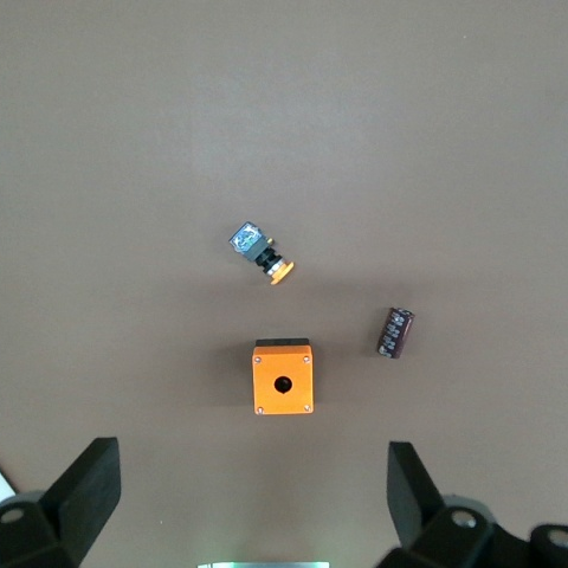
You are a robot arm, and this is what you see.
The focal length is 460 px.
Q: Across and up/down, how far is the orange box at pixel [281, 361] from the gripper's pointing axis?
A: right 0.6 cm, then down 7.6 cm
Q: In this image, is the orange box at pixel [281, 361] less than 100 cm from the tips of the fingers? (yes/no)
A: yes
